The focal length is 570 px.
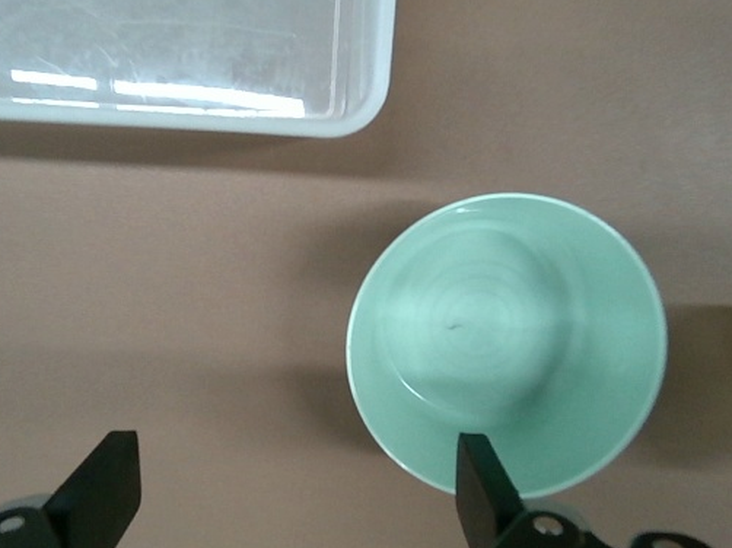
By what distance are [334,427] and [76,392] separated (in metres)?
0.120

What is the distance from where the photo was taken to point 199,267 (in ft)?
0.811

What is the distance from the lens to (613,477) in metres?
0.271

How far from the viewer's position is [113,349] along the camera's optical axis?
0.251 metres

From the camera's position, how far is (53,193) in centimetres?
23.9

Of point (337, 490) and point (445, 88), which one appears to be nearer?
point (445, 88)

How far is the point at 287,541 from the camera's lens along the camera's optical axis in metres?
0.268

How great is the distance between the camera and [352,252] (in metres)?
0.250

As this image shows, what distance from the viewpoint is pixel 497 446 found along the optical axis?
25.1 cm

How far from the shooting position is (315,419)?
26.0cm

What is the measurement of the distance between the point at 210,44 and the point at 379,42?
0.114m

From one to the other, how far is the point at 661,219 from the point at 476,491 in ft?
0.577

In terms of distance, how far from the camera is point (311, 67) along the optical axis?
9.28 inches

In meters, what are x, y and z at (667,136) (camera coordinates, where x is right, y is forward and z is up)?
(0.129, 0.248, 0.060)

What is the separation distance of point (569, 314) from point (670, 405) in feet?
0.213

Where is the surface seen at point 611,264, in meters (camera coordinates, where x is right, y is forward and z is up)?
(0.096, 0.226, 0.004)

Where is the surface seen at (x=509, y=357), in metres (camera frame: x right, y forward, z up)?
(0.064, 0.261, -0.038)

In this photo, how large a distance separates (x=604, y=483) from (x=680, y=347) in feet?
0.235

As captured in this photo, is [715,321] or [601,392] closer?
[601,392]

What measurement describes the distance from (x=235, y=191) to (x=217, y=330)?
0.205 ft
